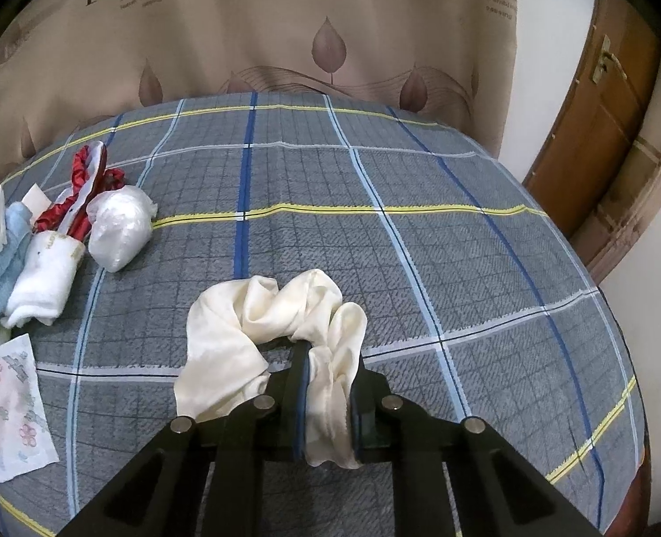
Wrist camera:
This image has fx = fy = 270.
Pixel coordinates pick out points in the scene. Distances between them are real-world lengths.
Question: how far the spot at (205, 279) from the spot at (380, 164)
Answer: 18.9cm

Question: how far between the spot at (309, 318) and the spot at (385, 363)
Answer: 4.8cm

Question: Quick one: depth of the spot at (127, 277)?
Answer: 13.3cm

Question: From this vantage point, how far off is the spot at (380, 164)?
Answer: 24.5cm

